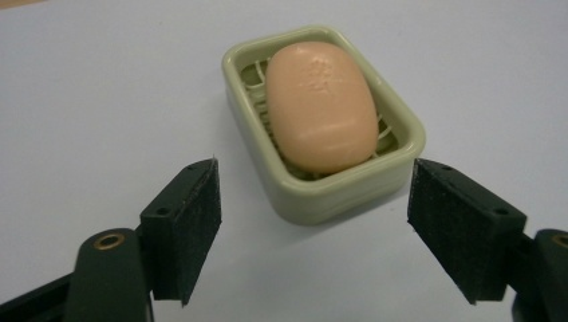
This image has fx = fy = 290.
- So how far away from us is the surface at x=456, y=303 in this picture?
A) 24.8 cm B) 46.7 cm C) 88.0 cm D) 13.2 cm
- D
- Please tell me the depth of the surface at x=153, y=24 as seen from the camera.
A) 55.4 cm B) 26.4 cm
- B
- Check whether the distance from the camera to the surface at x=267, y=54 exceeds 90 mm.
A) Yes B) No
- A
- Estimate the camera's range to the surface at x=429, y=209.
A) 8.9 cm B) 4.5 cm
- A
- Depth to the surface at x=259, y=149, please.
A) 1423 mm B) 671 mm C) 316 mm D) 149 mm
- D
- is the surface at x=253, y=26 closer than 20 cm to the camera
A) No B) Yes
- A
